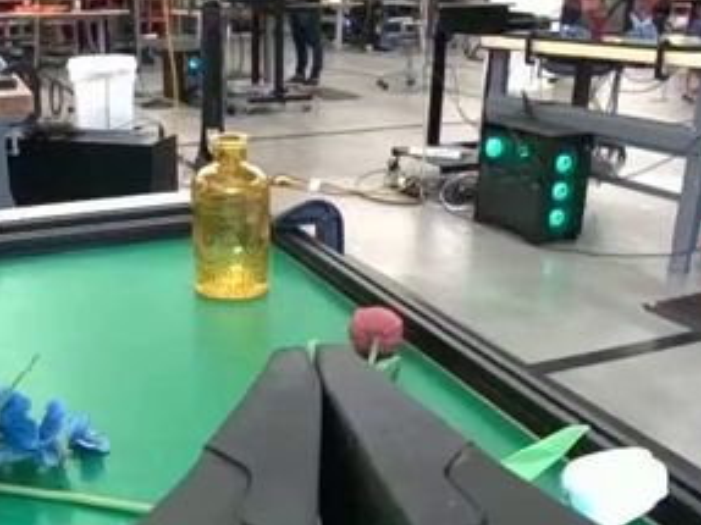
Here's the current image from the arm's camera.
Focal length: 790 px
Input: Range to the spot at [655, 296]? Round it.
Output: The spot at [655, 296] is at a depth of 3.0m.
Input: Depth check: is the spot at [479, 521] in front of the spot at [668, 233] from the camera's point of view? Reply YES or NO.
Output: YES
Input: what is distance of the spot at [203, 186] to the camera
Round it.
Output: The z-distance from the camera to the spot at [203, 186] is 0.6m.
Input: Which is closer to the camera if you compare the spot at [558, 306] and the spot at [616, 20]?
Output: Of the spot at [558, 306] and the spot at [616, 20], the one in front from the camera's view is the spot at [558, 306].
